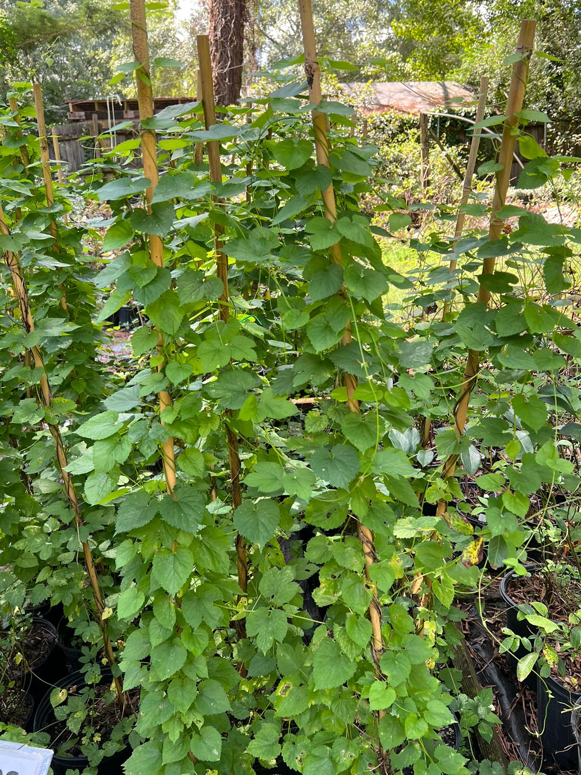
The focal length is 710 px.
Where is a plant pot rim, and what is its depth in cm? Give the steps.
Position in the image: (48, 707)
Edge pixels: (69, 674), (73, 769)
Apparent size = √((73 − 69)² + (769 − 674)²) = 95 px
Actual size ≈ 23.2 cm
Depth = focal length × actual size / apparent size = 710 × 23.2 / 95 = 173.4 cm
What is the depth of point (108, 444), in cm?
117.3
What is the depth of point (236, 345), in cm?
120.0
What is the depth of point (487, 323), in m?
1.22
